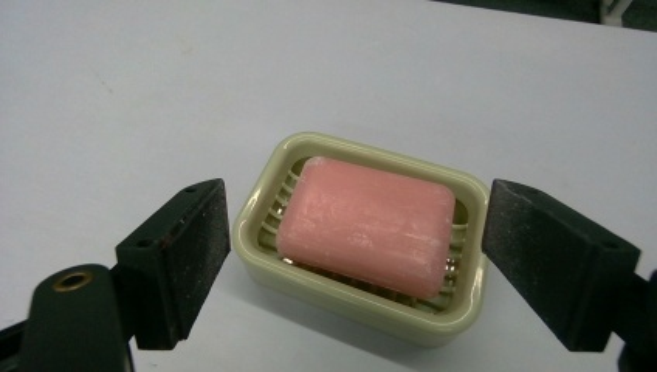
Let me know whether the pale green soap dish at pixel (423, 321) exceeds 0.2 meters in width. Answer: No
